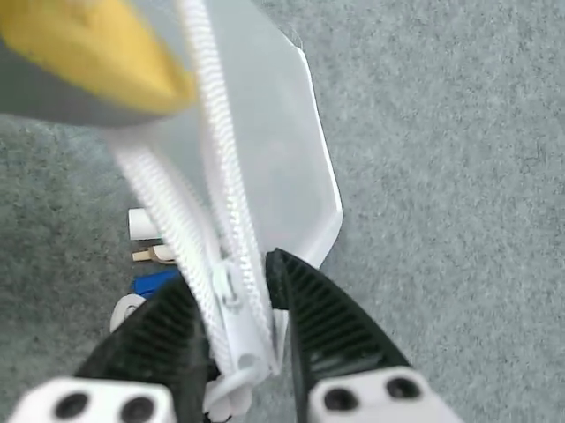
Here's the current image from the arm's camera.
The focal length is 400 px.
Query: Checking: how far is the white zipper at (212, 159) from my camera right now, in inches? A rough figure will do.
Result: 4
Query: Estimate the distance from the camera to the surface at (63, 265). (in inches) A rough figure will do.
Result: 9
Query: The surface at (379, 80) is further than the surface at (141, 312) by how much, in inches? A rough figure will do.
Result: 8
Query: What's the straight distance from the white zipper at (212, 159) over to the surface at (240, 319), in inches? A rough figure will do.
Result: 2
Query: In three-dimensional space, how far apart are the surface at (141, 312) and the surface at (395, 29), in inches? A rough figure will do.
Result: 12
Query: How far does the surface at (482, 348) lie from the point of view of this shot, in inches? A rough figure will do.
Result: 14
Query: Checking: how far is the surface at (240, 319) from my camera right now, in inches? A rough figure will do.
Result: 4
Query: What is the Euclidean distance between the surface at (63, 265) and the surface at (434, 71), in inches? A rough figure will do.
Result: 12
